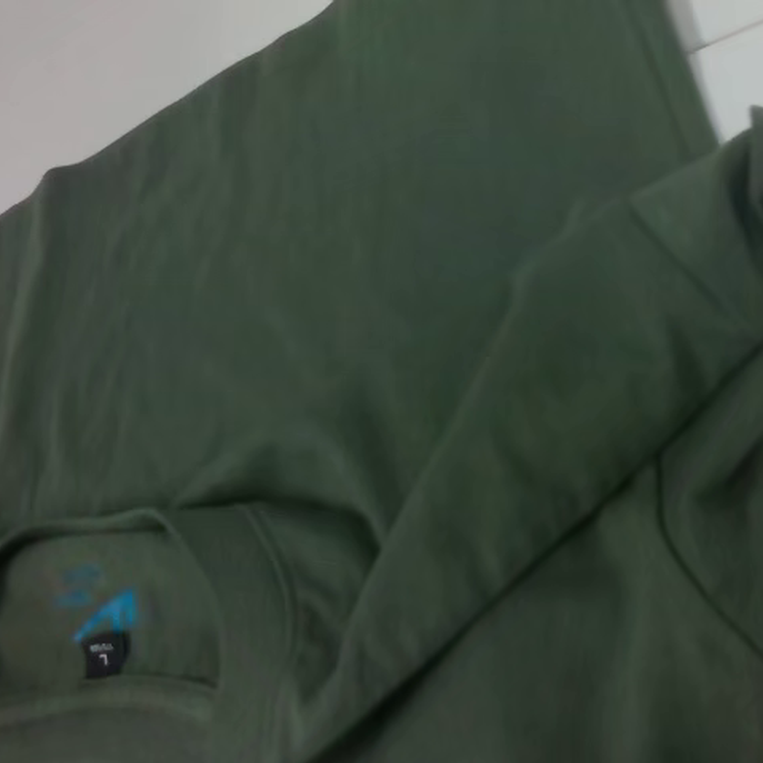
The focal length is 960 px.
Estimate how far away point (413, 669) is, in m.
0.24
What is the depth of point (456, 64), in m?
0.37
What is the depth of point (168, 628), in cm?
30.9
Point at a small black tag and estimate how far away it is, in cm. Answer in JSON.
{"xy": [105, 653], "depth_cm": 31.9}
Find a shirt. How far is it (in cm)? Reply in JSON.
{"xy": [676, 319], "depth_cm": 24.6}
